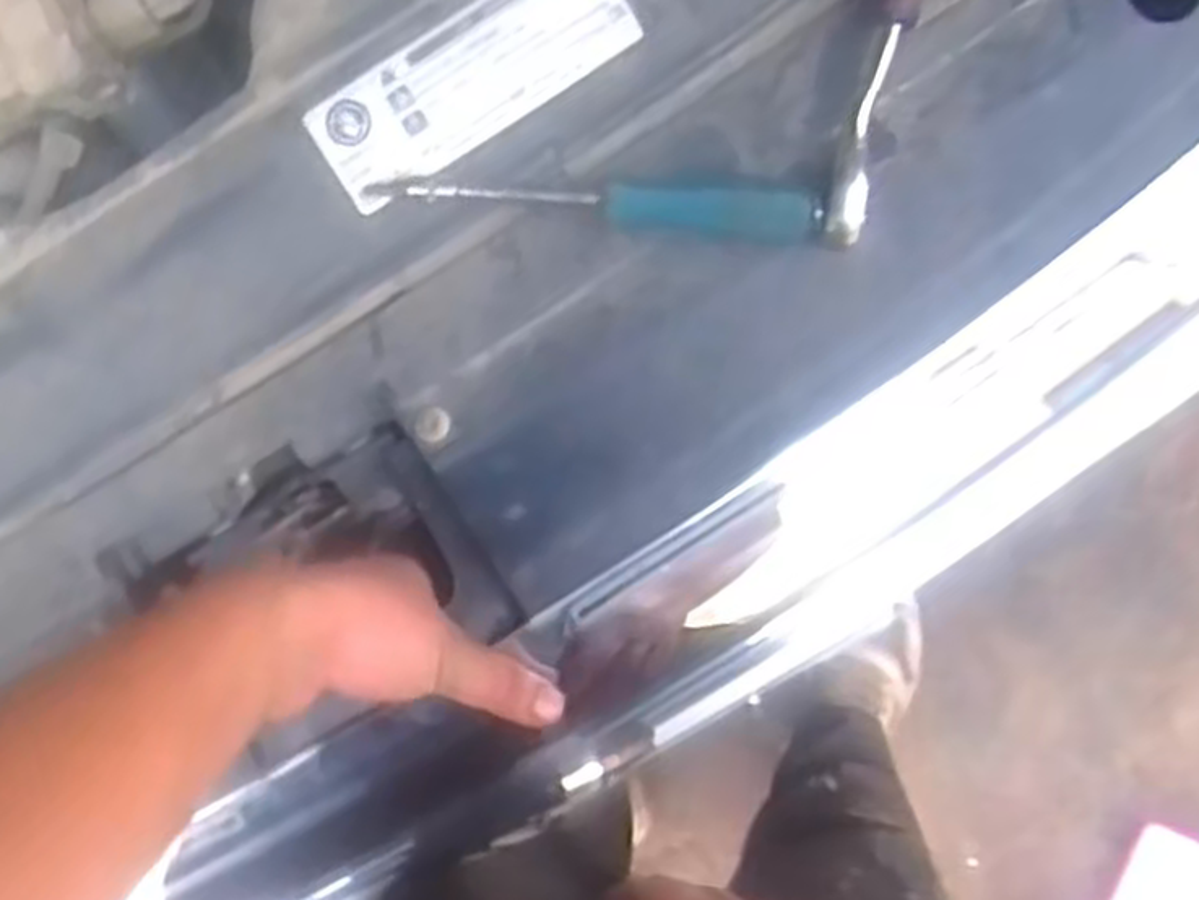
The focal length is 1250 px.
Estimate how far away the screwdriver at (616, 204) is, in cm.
47.5
